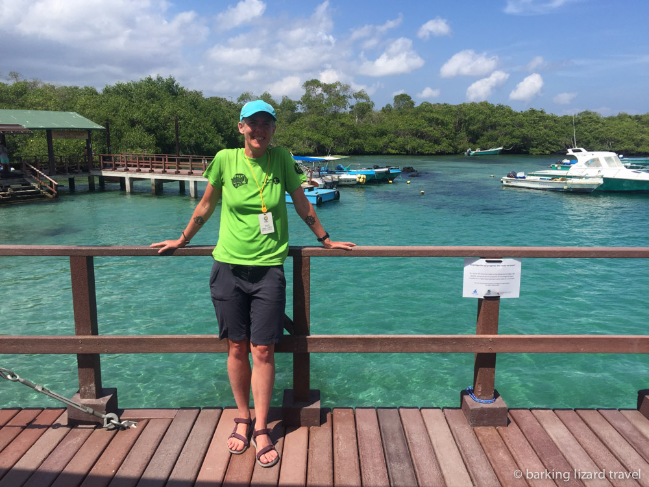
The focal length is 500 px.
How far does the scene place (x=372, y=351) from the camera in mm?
3184

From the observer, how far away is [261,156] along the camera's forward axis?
2.91m

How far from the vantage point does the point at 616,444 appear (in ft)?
10.0

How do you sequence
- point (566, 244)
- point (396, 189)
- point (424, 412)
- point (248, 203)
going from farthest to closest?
1. point (396, 189)
2. point (566, 244)
3. point (424, 412)
4. point (248, 203)

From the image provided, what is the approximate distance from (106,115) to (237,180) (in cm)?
4712

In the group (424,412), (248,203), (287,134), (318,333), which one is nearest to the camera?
(248,203)

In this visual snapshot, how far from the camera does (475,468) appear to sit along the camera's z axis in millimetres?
2818

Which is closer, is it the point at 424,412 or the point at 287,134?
the point at 424,412

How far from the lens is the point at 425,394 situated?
7.48 meters

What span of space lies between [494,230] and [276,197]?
73.2ft

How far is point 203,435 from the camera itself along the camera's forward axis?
3.12 m

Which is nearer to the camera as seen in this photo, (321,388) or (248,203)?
(248,203)

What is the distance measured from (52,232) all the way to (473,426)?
69.7 feet

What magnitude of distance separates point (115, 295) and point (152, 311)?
72.3 inches

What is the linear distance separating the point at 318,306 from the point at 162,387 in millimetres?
4913

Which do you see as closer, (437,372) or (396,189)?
(437,372)

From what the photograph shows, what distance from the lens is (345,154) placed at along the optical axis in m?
79.0

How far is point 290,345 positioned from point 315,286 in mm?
10234

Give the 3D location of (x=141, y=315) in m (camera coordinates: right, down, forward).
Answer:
(-4.02, 1.58, 11.00)

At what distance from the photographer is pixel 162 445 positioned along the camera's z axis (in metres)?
3.01

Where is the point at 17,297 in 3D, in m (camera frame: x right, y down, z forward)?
(-7.47, 1.30, 12.17)

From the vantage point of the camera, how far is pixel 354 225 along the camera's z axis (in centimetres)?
2447

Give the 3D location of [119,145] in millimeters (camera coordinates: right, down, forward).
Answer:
(-18016, -8567, 43812)
